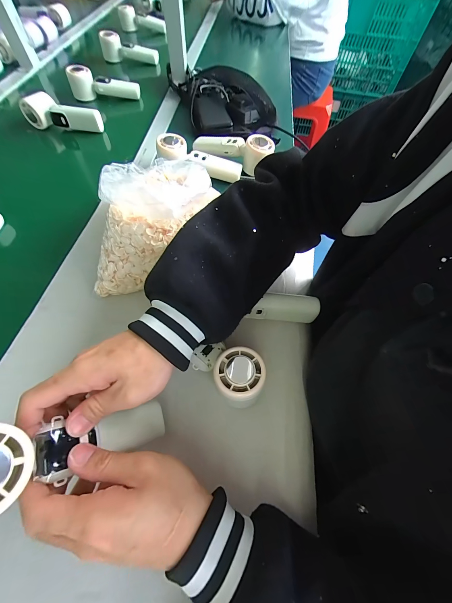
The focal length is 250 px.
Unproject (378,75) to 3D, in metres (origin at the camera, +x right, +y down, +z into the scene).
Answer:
(0.863, -1.276, 1.422)

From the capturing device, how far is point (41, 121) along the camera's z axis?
1.843 ft

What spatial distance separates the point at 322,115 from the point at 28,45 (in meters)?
1.250

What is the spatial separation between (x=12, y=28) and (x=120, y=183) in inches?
33.34

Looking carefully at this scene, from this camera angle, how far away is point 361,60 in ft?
4.543

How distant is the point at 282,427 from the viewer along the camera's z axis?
0.938ft

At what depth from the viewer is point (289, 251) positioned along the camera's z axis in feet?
0.958

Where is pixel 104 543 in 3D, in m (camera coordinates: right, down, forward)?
(-0.078, 0.154, 0.160)

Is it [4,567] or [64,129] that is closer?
[4,567]

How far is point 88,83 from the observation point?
629mm

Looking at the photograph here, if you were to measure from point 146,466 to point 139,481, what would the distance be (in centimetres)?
1.1

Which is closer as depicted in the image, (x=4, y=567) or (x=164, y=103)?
(x=4, y=567)

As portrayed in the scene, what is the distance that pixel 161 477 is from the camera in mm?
186

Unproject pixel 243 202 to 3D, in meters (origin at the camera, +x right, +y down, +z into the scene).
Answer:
(0.019, -0.110, 0.278)

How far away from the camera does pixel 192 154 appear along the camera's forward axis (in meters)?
0.480

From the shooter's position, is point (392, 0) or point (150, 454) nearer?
point (150, 454)

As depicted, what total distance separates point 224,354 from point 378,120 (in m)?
0.260

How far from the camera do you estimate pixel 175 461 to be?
199mm

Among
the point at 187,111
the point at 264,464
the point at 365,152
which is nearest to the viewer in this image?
the point at 365,152

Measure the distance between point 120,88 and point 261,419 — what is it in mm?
818

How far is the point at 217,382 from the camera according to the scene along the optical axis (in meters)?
0.262

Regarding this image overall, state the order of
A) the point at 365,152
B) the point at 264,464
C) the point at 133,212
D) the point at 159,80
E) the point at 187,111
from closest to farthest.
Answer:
the point at 365,152, the point at 264,464, the point at 133,212, the point at 187,111, the point at 159,80

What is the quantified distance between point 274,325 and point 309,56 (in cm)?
135.3
